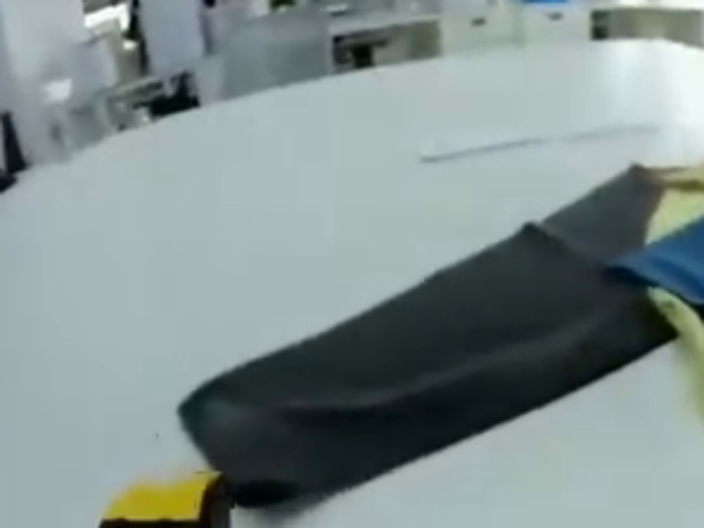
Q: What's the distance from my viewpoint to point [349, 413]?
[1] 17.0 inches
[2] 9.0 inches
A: 2
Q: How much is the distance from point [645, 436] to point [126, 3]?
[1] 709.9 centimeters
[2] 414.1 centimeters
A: 1
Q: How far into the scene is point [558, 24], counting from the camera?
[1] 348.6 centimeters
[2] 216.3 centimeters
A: 2
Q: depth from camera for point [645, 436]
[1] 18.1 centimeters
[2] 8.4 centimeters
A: 1
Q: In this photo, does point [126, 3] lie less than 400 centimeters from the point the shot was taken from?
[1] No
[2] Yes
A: 1
